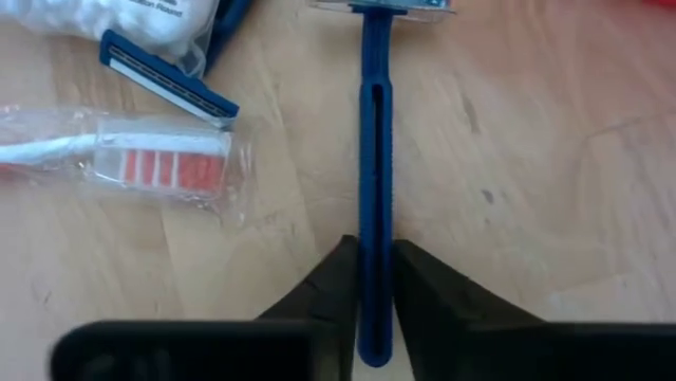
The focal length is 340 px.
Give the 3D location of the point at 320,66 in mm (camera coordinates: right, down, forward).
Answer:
(-5, -35, 94)

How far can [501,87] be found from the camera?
0.330 ft

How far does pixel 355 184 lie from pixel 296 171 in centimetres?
1.6

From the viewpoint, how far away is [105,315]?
94 millimetres

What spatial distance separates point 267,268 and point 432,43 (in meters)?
0.077

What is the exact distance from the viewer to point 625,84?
0.101m

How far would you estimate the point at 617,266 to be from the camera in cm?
10.0

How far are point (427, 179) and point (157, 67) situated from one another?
77 millimetres

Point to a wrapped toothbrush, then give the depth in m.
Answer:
[137, 159], 0.091 m

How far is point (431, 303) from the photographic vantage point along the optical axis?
70mm

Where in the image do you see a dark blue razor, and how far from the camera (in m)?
(376, 159), 0.092 m

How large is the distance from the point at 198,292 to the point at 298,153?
0.157ft

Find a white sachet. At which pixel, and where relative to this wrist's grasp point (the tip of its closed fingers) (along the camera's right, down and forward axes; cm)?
(128, 16), offset (-6.7, -6.6, -1.8)

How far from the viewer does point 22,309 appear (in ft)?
0.306

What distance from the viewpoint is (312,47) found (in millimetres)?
94

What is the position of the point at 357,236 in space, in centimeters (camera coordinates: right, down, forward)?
(0.5, 1.2, 9.3)

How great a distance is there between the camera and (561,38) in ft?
0.331
